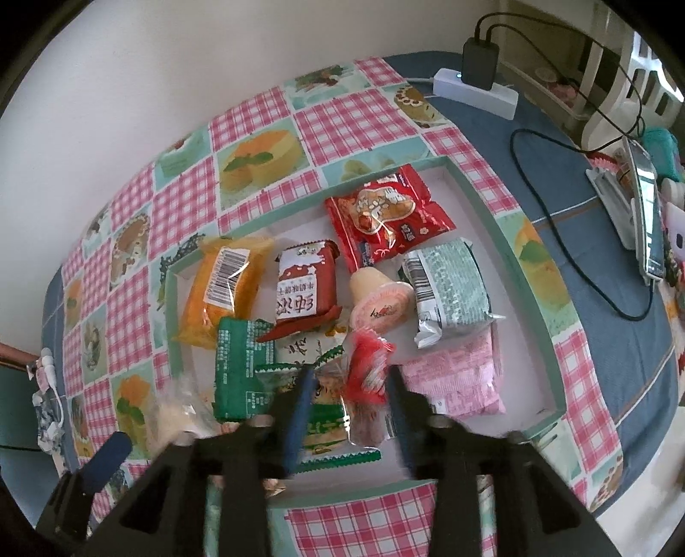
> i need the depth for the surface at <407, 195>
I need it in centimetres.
It's about 17.5 cm away.
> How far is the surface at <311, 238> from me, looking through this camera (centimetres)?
Approximately 22.5 cm.
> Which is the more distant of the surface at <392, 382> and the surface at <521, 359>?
The surface at <521, 359> sits farther back.
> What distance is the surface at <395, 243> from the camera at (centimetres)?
Looks like 19.2 cm.
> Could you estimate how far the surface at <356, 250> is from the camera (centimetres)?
Maybe 19.7 cm.
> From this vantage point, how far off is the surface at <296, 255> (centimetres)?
Approximately 19.1 cm.
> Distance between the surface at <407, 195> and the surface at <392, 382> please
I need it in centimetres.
13.2 cm or so.
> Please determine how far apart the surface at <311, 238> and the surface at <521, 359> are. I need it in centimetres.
Approximately 19.9 cm.
